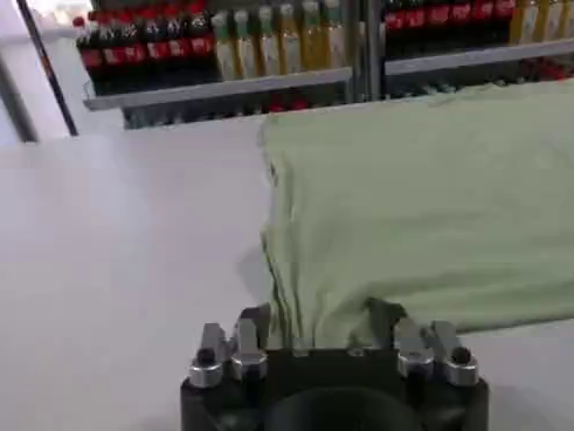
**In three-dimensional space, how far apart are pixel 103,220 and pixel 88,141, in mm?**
Looks like 241 mm.

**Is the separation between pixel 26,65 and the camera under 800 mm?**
No

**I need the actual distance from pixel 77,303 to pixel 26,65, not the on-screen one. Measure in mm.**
roughly 2029 mm

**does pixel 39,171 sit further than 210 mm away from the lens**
Yes

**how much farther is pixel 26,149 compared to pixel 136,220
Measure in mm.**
That's about 191 mm.

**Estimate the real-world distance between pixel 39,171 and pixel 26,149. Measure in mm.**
About 102 mm apart.

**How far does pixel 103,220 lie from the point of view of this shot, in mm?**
I'd estimate 356 mm.

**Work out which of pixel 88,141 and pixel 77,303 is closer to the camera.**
Pixel 77,303 is in front.

